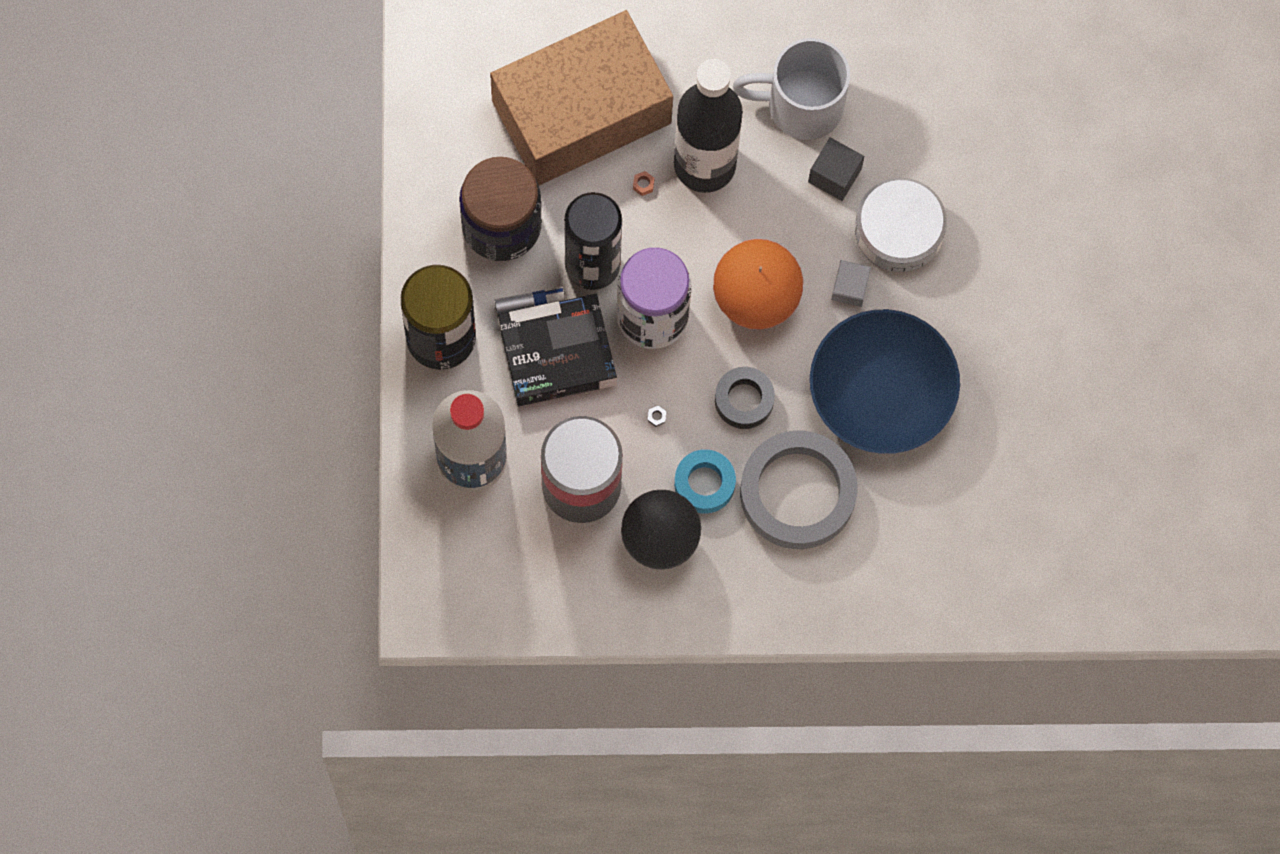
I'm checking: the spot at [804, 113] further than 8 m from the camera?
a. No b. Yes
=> a. No
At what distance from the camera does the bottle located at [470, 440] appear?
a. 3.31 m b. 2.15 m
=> a. 3.31 m
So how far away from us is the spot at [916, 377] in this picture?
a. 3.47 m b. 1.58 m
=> a. 3.47 m
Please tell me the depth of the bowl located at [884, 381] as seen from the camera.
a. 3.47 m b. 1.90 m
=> a. 3.47 m
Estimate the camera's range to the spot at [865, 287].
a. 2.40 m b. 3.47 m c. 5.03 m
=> b. 3.47 m
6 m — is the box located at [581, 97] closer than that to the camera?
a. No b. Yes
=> b. Yes
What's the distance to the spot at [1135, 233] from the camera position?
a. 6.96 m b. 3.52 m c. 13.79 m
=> b. 3.52 m
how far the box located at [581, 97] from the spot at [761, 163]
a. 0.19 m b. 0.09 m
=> a. 0.19 m
